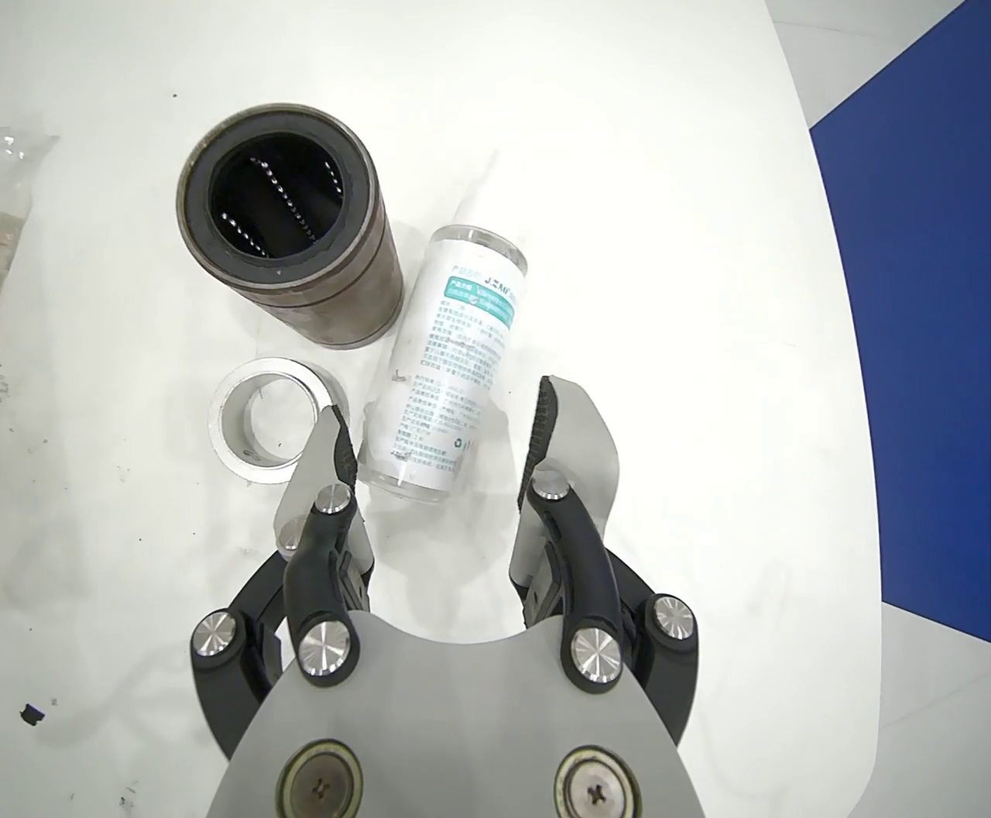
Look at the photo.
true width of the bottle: 35 mm
